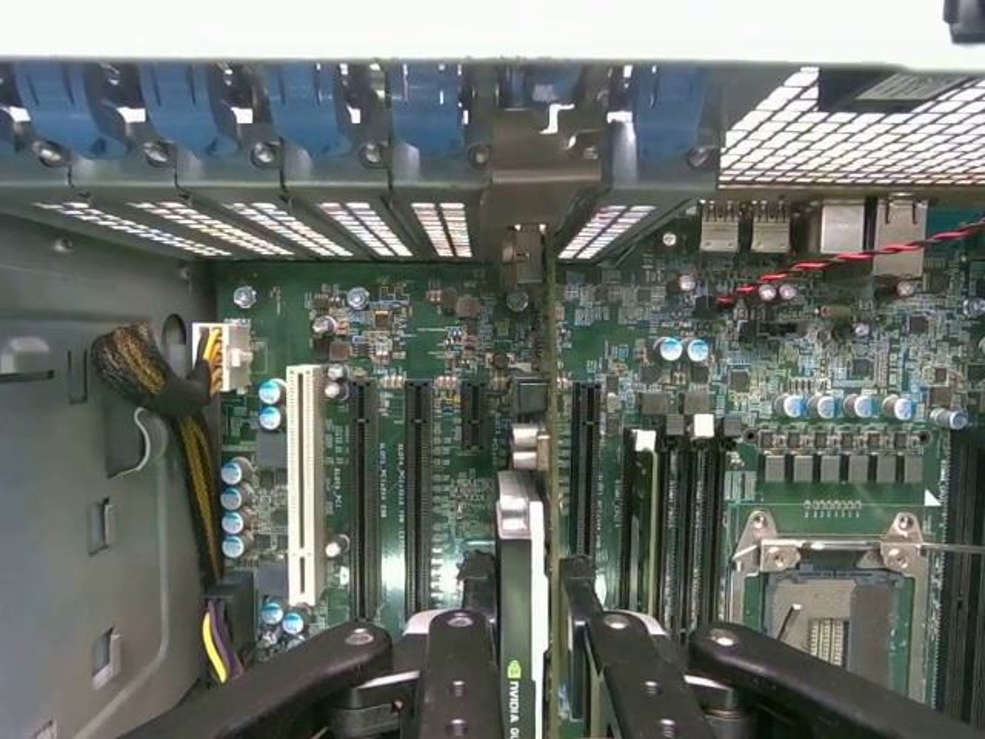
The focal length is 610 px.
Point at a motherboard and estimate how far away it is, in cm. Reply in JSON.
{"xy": [750, 468], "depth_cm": 22.8}
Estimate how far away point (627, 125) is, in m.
0.113
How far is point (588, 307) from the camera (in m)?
0.225
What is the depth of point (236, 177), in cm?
11.5
